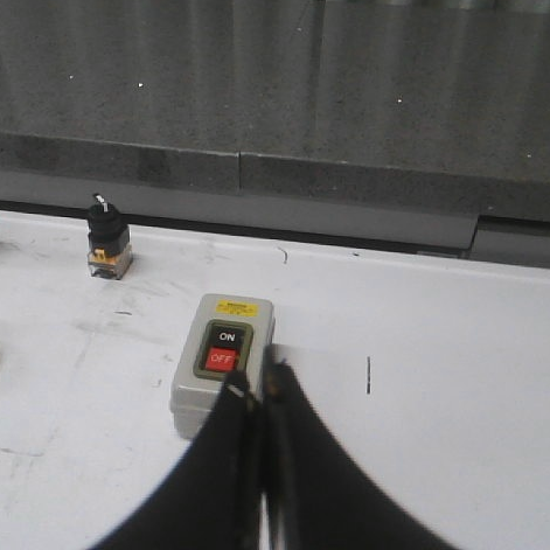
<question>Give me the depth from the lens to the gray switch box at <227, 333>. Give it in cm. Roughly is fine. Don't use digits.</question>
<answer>Thirty-nine centimetres</answer>
